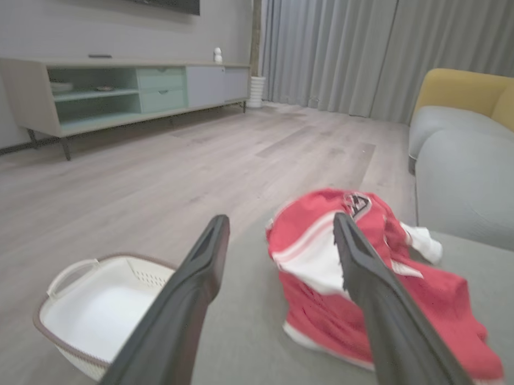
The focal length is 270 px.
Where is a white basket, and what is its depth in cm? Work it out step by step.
Location: (89, 314)
Opposite edges: (61, 352), (128, 253)
Size in pixels = √((128 - 61)² + (352 - 253)²) = 120 px
Actual size ≈ 25.0 cm
Depth = focal length · actual size / size in pixels = 270 · 25.0 / 120 = 56.2 cm
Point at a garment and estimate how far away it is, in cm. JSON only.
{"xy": [324, 325], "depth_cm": 24.3}
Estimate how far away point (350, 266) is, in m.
0.081
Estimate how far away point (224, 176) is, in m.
1.493
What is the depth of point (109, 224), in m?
1.008
